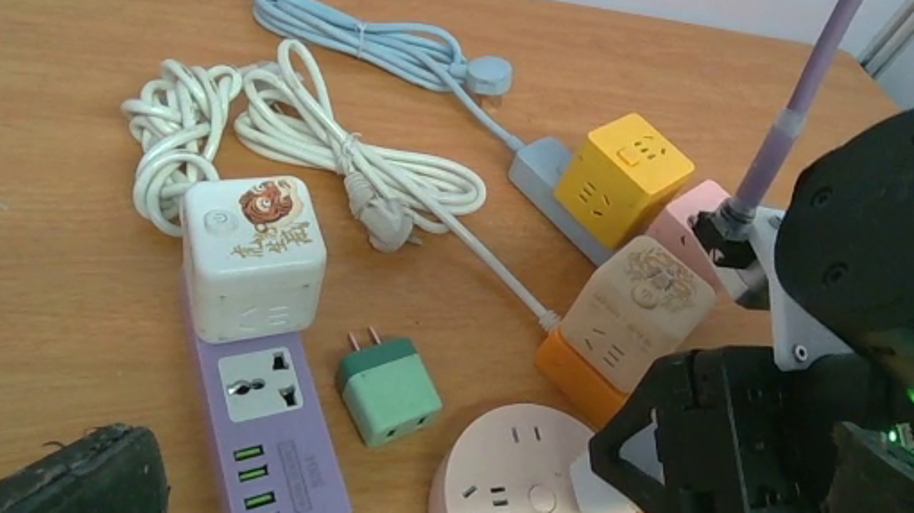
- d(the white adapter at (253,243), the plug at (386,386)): 4.0 inches
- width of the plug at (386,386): 1.8 inches
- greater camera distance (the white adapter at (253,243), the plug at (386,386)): the plug
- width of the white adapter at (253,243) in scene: 2.4 inches
